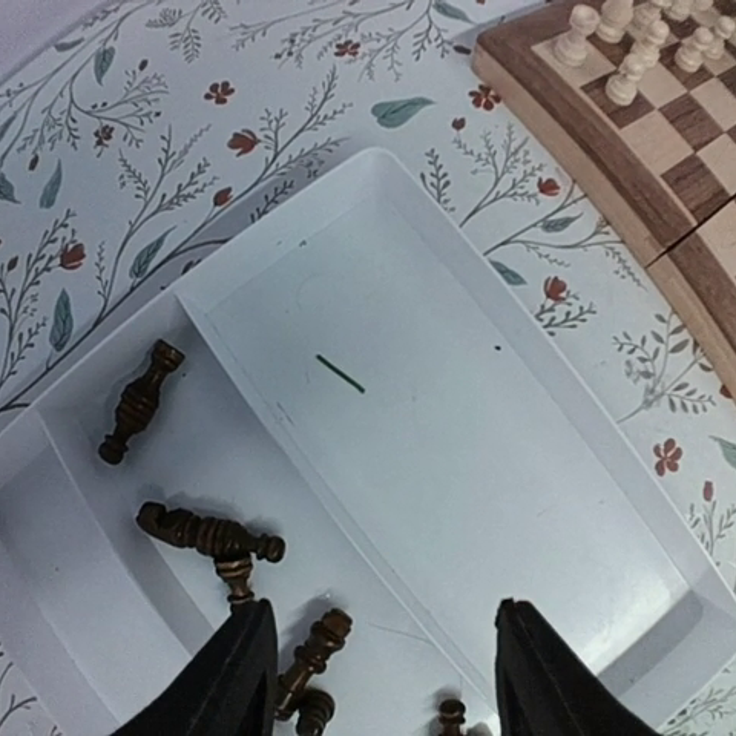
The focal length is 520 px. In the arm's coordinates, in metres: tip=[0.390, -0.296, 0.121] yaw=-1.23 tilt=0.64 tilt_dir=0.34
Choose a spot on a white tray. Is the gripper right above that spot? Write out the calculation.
White tray: at (476, 482)
Spot straight below the gripper: (386, 542)
Gap right in the picture ≈ 0.036 m
Gap up in the picture ≈ 0.024 m
Picture right, in the arm's axes = (cos(yaw), sin(yaw)) = (cos(-1.23), sin(-1.23)) = (0.334, -0.942)
Picture up, in the arm's axes = (-sin(yaw), cos(yaw)) = (0.942, 0.334)
Move = gap right × picture right + gap up × picture up = 0.036 × (0.334, -0.942) + 0.024 × (0.942, 0.334) = (0.035, -0.026) m
New position = tip + move = (0.390, -0.296) + (0.035, -0.026) = (0.425, -0.322) m
Length of the move = √(0.035² + (-0.026)²) = 0.044 m
Lined up (within 0.02 m)? 0.044 ≥ 0.02, so no
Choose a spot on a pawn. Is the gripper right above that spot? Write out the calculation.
Pawn: at (623, 85)
Spot straight below the gripper: (386, 542)
Gap right in the picture ≈ 0.114 m
Gap up in the picture ≈ 0.204 m
Picture right, in the arm's axes = (cos(yaw), sin(yaw)) = (cos(-1.23), sin(-1.23)) = (0.334, -0.942)
Picture up, in the arm's axes = (-sin(yaw), cos(yaw)) = (0.942, 0.334)
Move = gap right × picture right + gap up × picture up = 0.114 × (0.334, -0.942) + 0.204 × (0.942, 0.334) = (0.230, -0.039) m
New position = tip + move = (0.390, -0.296) + (0.230, -0.039) = (0.620, -0.335) m
Length of the move = √(0.230² + (-0.039)²) = 0.233 m
Lined up (within 0.02 m)? 0.233 ≥ 0.02, so no
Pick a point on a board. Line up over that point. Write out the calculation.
Board: at (735, 177)
Spot straight below the gripper: (386, 542)
Gap right in the picture ≈ 0.176 m
Gap up in the picture ≈ 0.165 m
Picture right, in the arm's axes = (cos(yaw), sin(yaw)) = (cos(-1.23), sin(-1.23)) = (0.334, -0.942)
Picture up, in the arm's axes = (-sin(yaw), cos(yaw)) = (0.942, 0.334)
Move = gap right × picture right + gap up × picture up = 0.176 × (0.334, -0.942) + 0.165 × (0.942, 0.334) = (0.214, -0.111) m
New position = tip + move = (0.390, -0.296) + (0.214, -0.111) = (0.604, -0.407) m
Length of the move = √(0.214² + (-0.111)²) = 0.241 m
Lined up to begin with (within 0.02 m)? 0.241 ≥ 0.02, so no
